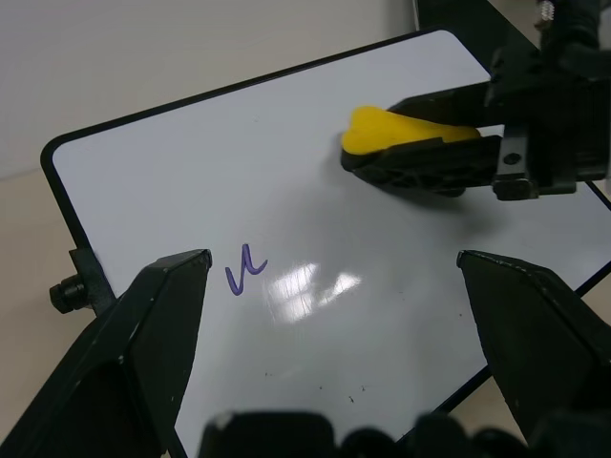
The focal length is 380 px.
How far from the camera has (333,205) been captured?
0.183 metres

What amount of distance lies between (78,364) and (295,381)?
10.0cm

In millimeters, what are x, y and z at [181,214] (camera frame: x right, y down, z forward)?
(-53, -8, 164)

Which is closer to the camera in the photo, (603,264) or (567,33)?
(567,33)

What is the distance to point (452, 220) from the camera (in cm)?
19.7

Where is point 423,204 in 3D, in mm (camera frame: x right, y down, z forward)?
(63, -14, 197)

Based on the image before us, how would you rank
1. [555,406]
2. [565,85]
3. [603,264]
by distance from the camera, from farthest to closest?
[603,264], [565,85], [555,406]

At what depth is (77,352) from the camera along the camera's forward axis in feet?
0.197

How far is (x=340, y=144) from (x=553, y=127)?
96 mm

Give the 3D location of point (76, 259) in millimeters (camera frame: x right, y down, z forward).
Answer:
(-88, 10, 144)

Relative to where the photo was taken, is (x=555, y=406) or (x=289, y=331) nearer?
(x=555, y=406)

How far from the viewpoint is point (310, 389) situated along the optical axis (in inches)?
5.72

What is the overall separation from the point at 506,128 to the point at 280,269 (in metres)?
0.112

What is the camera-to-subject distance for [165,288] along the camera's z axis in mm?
74

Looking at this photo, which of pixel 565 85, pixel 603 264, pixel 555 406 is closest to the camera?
pixel 555 406

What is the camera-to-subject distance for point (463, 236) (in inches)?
7.64

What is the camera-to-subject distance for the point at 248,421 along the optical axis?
0.173 feet

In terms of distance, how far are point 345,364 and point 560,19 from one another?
0.158m

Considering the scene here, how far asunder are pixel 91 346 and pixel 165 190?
11.5 cm

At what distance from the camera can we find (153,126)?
17.8 centimetres

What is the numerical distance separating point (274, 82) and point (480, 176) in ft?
0.385

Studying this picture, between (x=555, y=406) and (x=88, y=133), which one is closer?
(x=555, y=406)

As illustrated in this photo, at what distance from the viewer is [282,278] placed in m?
0.162
